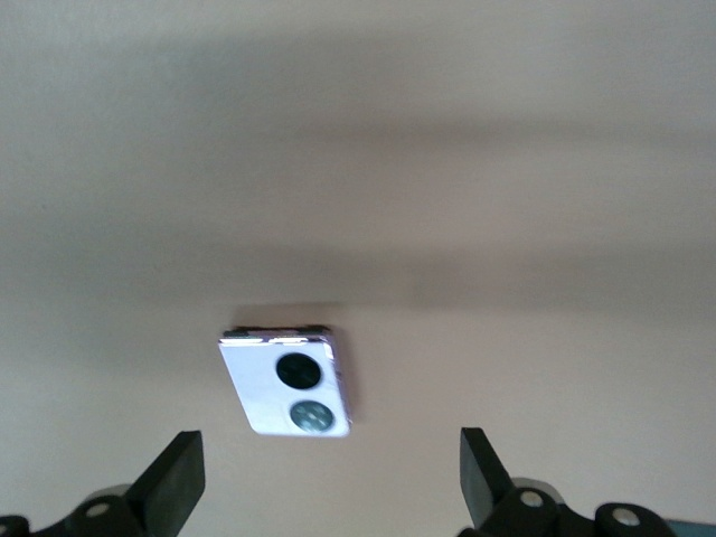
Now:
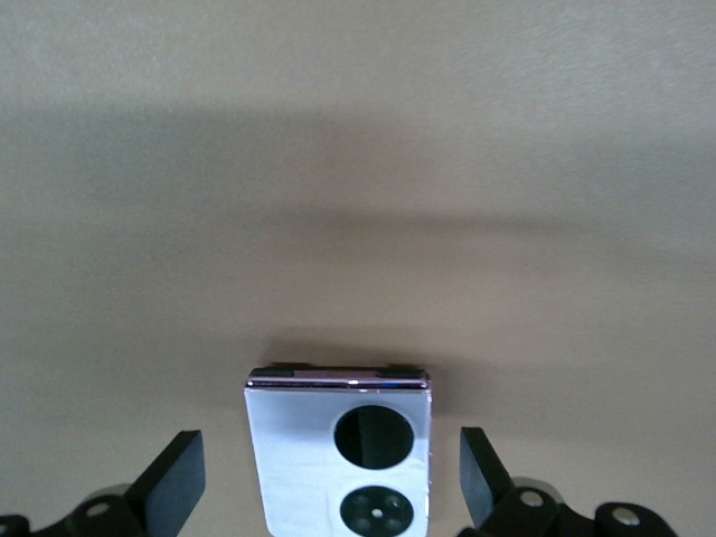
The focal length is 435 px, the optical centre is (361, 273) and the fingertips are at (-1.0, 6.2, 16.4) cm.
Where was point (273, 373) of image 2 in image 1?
[235, 334]
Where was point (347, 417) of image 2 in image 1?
[281, 359]
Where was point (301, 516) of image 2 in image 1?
[268, 419]
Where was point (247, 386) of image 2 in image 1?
[220, 342]
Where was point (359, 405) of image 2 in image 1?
[287, 352]
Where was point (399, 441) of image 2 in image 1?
[313, 372]
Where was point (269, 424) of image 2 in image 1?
[237, 365]
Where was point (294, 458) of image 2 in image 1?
[256, 384]
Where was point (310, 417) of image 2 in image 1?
[260, 360]
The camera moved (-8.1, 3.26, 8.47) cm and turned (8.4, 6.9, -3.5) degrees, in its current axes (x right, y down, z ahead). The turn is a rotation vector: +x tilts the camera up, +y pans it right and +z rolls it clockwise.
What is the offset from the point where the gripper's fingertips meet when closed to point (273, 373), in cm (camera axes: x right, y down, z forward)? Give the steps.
In image 1: (235, 334)
Lens distortion: small
Corrected for the turn = (235, 334) rotated by (-8.4, -6.9, 3.5) degrees = (165, 395)
Parallax in x = 165 - 273 = -108 px
Pixels from centre = 165 - 361 = -196 px
Depth = (focal length × move right - pixels from centre × move ahead) / parallax = (435 × (-8.1) - (-196) × 8.47) / (-108) = (-3523.5 - (-1660.12)) / (-108) = -1863.38 / (-108) = 17.3 cm
Right of the camera = (x - centre x) × depth / focal length = (273 - 361) × 17.3 / 435 = -3.5 cm
Down from the camera = (y - centre y) × depth / focal length = (373 - 273) × 17.3 / 435 = 4.0 cm
Offset = (right, down, depth) - fingertips = (-3.5, 4.0, 17.3) - (-1.0, 6.2, 16.4) = (-2.5, -2.2, 0.9) cm
Is that point where the fingertips would close? no
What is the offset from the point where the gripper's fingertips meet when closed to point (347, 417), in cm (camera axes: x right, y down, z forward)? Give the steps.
In image 1: (281, 359)
Lens distortion: small
Corrected for the turn = (281, 359) rotated by (-8.4, -6.9, 3.5) degrees = (213, 425)
Parallax in x = 213 - 347 = -134 px
Pixels from centre = 213 - 361 = -148 px
Depth = (focal length × move right - pixels from centre × move ahead) / parallax = (435 × (-8.1) - (-148) × 8.47) / (-134) = (-3523.5 - (-1253.56)) / (-134) = -2269.94 / (-134) = 16.9 cm
Right of the camera = (x - centre x) × depth / focal length = (347 - 361) × 16.9 / 435 = -0.5 cm
Down from the camera = (y - centre y) × depth / focal length = (417 - 273) × 16.9 / 435 = 5.6 cm
Offset = (right, down, depth) - fingertips = (-0.5, 5.6, 16.9) - (-1.0, 6.2, 16.4) = (0.5, -0.6, 0.5) cm
Is that point where the fingertips would close? maybe
